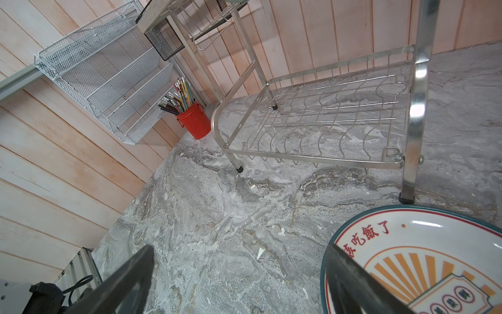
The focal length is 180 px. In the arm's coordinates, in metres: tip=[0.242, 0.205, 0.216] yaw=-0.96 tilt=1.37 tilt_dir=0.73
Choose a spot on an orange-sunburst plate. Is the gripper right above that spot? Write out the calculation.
Orange-sunburst plate: pixel (421, 245)
Going straight down, the gripper lands: below the image
Gap right in the image ≈ 0.134 m
Gap up in the image ≈ 0.052 m
Image right, in the arm's axes = (cos(yaw), sin(yaw)) = (cos(-0.96), sin(-0.96)) = (0.574, -0.819)
Image up, in the arm's axes = (-sin(yaw), cos(yaw)) = (0.819, 0.574)
Move = gap right · image right + gap up · image up = 0.134 · (0.574, -0.819) + 0.052 · (0.819, 0.574) = (0.120, -0.080) m
Goal = tip + move = (0.242, 0.205) + (0.120, -0.080) = (0.362, 0.125) m
Distance to move = √(0.120² + (-0.080)²) = 0.144 m
Lined up (within 0.02 m)? 0.144 ≥ 0.02, so no
